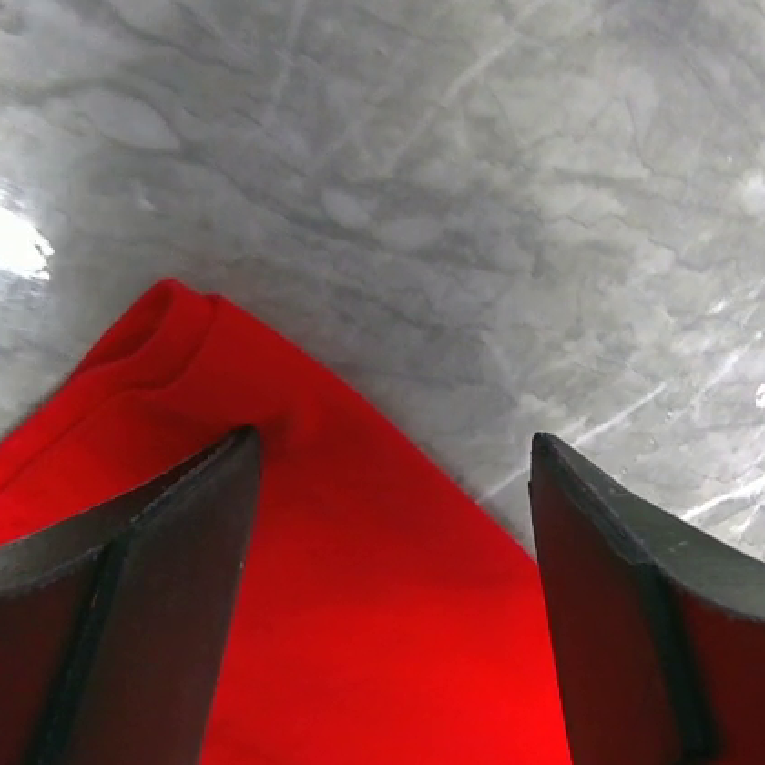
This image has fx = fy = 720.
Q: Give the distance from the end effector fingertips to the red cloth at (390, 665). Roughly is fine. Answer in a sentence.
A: It's 0.08 m.
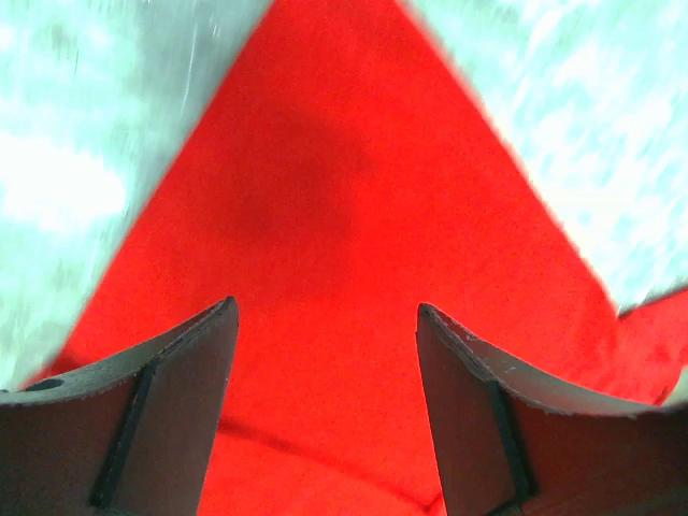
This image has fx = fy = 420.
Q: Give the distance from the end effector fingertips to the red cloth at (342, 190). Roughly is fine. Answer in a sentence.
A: It's 0.09 m.
